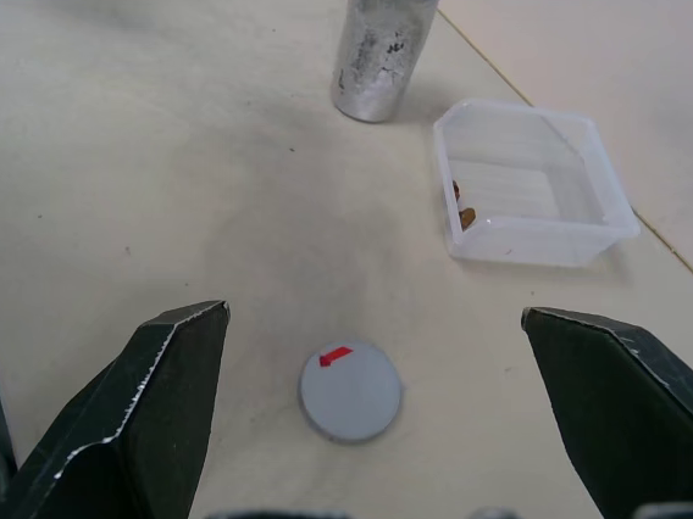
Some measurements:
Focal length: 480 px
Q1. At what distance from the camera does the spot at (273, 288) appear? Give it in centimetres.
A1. 25.9

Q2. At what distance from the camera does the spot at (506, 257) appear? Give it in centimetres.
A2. 29.4

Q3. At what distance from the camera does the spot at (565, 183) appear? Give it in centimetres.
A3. 34.3

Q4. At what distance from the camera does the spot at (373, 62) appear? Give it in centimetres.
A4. 30.9

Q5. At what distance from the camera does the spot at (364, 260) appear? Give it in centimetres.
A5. 27.6

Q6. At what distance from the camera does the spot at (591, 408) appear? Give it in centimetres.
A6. 8.0

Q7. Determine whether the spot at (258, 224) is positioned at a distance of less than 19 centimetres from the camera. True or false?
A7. False.

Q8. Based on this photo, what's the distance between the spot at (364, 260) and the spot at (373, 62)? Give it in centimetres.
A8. 13.1

